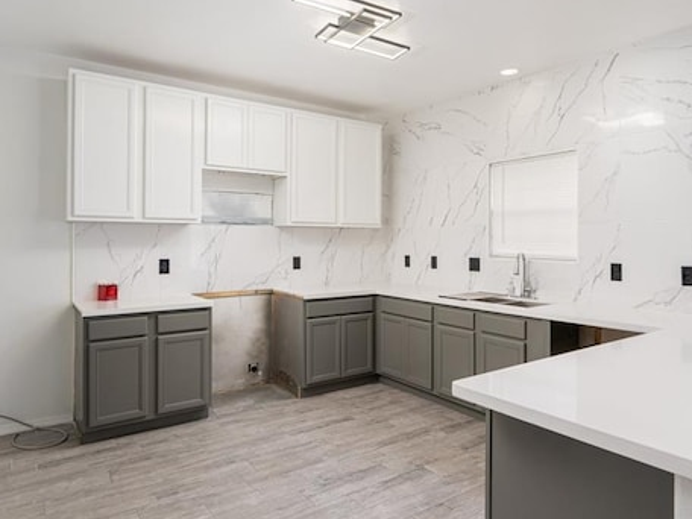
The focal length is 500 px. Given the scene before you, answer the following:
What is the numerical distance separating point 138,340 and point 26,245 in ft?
3.48

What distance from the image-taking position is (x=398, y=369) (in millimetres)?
4215

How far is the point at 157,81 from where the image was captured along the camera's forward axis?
4036 millimetres

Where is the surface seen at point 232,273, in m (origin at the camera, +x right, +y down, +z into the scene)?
(-0.96, 0.12, 4.43)

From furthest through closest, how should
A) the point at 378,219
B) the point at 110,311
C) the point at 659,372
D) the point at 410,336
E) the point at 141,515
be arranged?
the point at 378,219
the point at 410,336
the point at 110,311
the point at 141,515
the point at 659,372

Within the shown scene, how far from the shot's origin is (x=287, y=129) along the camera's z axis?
4332 millimetres

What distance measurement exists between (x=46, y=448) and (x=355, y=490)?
2.02 meters

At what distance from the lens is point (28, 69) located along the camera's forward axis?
11.8 ft

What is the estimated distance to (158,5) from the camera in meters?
2.80

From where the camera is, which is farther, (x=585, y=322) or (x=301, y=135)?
(x=301, y=135)

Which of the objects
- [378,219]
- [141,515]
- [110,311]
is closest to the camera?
[141,515]

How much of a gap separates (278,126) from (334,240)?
4.11 ft

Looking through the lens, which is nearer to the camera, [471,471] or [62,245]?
[471,471]

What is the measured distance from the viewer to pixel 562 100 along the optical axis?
11.5 ft

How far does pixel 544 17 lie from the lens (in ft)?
9.04

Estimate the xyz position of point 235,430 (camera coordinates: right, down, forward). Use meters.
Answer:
(-0.73, 1.15, 3.53)

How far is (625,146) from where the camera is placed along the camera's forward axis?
3116 mm

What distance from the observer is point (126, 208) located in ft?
12.0

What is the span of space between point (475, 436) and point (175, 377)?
206cm

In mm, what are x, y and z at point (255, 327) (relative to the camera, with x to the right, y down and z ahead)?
(-785, 591, 4559)

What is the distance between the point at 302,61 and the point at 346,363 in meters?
2.43

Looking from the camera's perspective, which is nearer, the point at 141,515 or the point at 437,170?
the point at 141,515

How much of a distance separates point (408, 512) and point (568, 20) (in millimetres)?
2804
